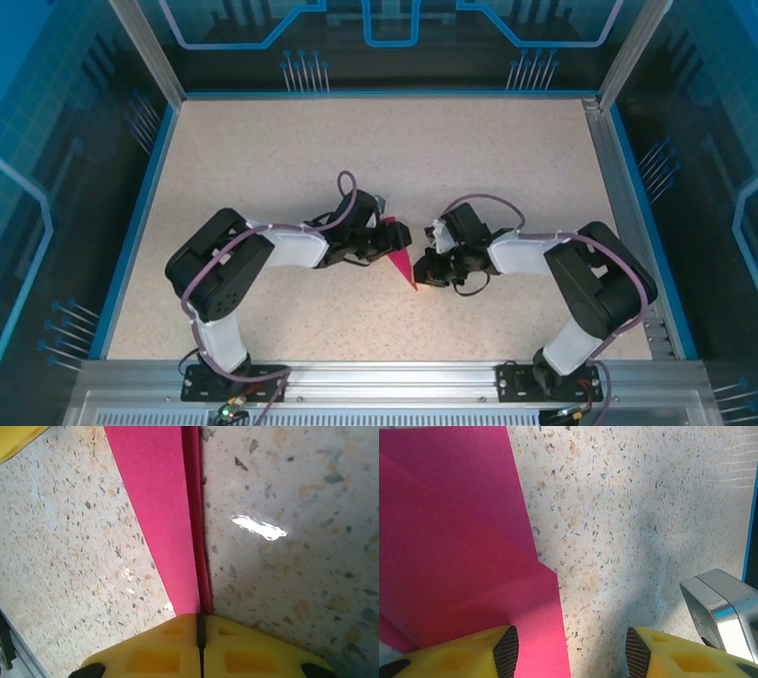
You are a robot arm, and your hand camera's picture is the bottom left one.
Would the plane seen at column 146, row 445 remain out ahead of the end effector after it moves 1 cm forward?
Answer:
Yes
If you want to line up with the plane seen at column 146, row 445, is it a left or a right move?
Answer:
Left, I think.
